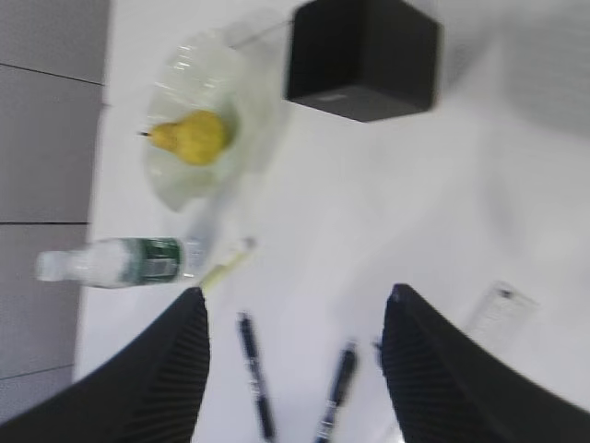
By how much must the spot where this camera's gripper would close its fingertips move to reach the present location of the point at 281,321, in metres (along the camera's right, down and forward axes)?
(-0.014, 0.095, 0.343)

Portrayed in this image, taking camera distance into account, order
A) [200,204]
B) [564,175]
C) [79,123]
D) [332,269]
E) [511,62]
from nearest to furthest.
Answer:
[564,175], [511,62], [332,269], [200,204], [79,123]

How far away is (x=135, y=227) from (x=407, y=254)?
0.484m

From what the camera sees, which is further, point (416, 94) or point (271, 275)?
point (271, 275)

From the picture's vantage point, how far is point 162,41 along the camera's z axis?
0.694 meters

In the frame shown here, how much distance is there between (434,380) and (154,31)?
742 mm

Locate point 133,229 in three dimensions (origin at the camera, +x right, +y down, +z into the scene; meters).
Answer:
(-0.258, 0.040, 0.720)

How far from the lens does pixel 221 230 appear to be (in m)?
0.553

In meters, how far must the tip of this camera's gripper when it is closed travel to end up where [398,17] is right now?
0.248

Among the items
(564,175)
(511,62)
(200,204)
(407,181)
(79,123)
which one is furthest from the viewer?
(79,123)

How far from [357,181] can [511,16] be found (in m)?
0.173

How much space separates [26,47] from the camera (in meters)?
1.023

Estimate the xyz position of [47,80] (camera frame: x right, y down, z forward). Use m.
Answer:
(-0.598, -0.296, 1.098)

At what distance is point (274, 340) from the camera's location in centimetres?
46.9

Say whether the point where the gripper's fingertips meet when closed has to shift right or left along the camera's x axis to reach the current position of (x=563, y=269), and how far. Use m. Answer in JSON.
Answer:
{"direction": "right", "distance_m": 0.171}

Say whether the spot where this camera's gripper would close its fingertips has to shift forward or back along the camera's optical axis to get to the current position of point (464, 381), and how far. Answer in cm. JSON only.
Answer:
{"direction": "back", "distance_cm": 4.6}

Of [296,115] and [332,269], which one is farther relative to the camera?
[296,115]

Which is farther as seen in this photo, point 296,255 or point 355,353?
point 296,255

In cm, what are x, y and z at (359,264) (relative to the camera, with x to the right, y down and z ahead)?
(5.6, 5.4, 40.4)

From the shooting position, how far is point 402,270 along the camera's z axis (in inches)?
14.65

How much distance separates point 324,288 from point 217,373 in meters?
0.194

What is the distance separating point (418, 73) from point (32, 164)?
1.075m

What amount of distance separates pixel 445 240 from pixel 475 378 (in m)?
0.285

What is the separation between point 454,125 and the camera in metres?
0.351

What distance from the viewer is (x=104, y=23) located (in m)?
1.100

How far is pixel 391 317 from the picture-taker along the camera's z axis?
0.109 m

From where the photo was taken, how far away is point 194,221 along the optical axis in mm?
597
